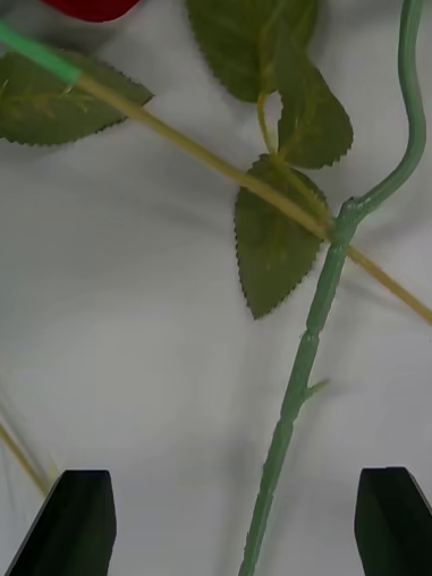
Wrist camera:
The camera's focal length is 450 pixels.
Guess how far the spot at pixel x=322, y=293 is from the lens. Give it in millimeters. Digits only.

153

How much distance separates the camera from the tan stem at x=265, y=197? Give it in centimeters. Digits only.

14.4

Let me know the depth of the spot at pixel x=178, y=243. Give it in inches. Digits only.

6.5

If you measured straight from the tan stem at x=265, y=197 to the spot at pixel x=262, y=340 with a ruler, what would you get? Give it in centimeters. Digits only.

5.4

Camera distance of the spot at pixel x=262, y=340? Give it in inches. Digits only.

6.6

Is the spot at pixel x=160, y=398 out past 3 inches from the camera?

Yes.

